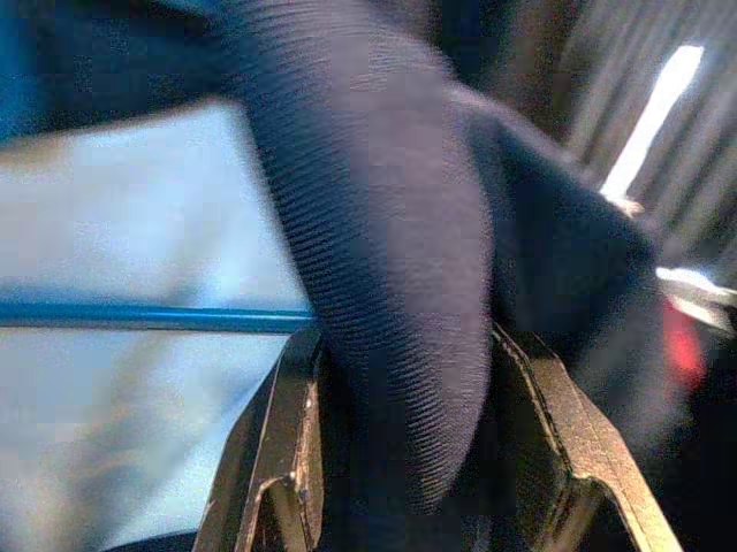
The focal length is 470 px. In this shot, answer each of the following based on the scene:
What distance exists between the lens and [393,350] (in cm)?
6.9

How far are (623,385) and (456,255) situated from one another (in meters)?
0.062

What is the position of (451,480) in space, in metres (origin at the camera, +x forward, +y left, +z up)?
(0.081, -0.015, -0.038)

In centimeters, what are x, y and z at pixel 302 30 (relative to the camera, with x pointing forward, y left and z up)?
(6.3, 0.8, 3.1)

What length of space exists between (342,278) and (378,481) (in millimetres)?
40

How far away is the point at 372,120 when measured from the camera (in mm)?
66

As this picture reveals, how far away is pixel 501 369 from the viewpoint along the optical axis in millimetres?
83

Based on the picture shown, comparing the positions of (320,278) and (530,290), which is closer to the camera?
(320,278)

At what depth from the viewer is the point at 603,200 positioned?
9.5 cm

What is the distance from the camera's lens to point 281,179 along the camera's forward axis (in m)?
0.066

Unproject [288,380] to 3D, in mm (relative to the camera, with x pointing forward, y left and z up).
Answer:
(74, 12, -19)

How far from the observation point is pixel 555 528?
0.067m

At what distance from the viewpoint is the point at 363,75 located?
65 mm

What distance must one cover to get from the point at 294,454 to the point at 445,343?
28 mm

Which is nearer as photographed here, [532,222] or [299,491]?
[299,491]

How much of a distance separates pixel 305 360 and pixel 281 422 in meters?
0.011

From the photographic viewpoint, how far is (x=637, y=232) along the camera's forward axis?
0.312 ft

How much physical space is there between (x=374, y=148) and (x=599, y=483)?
0.184 feet

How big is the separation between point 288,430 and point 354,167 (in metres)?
0.040

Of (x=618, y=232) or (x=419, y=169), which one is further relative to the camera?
(x=618, y=232)

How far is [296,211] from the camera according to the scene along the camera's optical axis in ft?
0.217
